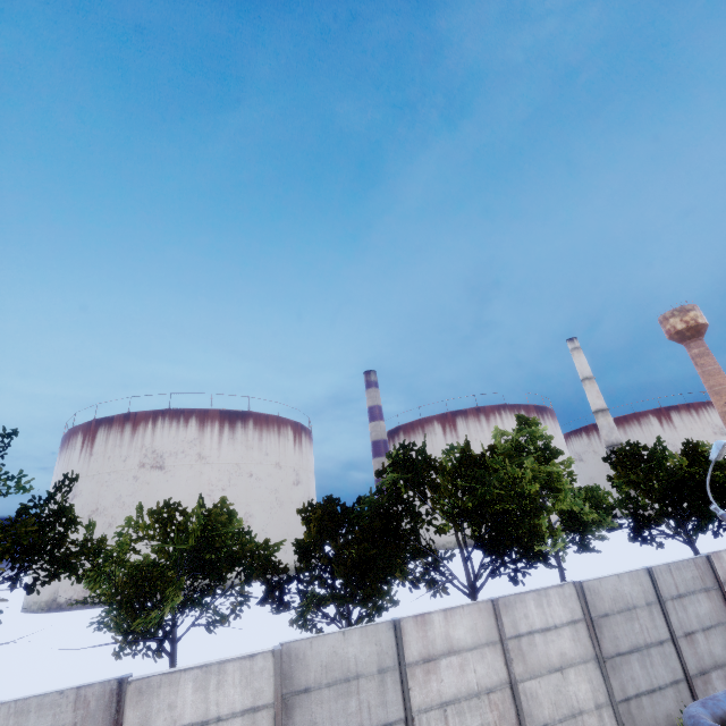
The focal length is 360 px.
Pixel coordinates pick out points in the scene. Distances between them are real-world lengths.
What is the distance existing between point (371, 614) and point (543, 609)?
5140mm

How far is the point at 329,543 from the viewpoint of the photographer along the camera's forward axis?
1232 centimetres

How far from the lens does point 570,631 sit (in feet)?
33.3

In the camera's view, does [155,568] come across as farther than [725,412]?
No

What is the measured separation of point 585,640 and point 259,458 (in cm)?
6840

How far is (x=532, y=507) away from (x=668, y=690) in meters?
5.53

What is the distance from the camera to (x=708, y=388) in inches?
2975

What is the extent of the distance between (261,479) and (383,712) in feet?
221

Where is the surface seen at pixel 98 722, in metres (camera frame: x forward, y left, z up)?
(6.80, 4.96, -6.73)

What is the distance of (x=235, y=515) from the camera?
1520cm

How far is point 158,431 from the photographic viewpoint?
217 feet

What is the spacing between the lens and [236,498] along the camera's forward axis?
6625 centimetres

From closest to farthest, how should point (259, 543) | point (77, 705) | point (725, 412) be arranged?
1. point (77, 705)
2. point (259, 543)
3. point (725, 412)

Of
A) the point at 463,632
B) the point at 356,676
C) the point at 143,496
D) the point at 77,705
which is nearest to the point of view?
the point at 77,705

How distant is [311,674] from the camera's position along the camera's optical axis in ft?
26.4

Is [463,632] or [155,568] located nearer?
[463,632]

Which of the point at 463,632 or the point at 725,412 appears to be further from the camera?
the point at 725,412

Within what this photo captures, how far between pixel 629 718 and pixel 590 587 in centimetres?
301

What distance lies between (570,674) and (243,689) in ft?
27.6

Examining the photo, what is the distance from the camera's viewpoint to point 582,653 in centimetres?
998

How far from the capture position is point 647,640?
34.8ft

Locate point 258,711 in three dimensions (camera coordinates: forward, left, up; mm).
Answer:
(7387, 2135, -7098)

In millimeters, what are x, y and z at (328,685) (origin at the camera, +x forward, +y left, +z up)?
(8047, 767, -7154)
